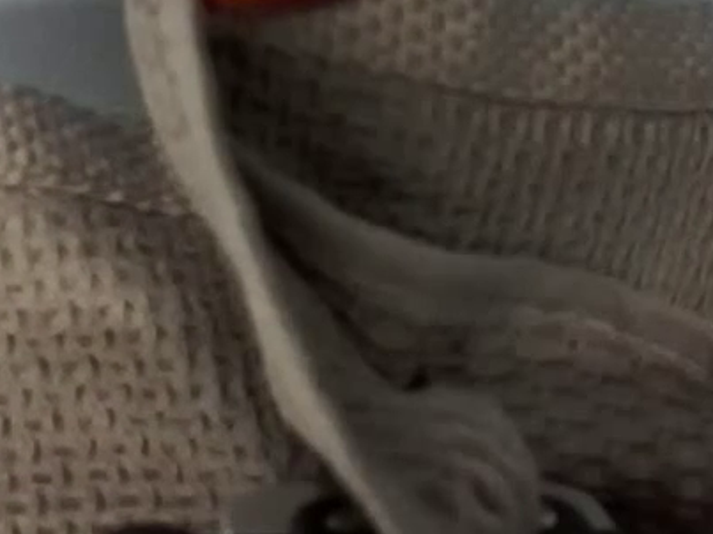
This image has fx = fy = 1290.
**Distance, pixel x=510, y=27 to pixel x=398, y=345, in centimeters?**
4.3 centimeters

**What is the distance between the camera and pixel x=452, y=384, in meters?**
0.155 meters

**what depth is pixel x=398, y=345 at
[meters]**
0.155 meters

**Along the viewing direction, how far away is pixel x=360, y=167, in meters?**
0.166 meters

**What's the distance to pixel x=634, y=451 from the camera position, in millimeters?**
160 millimeters

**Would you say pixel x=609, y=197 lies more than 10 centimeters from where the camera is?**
yes

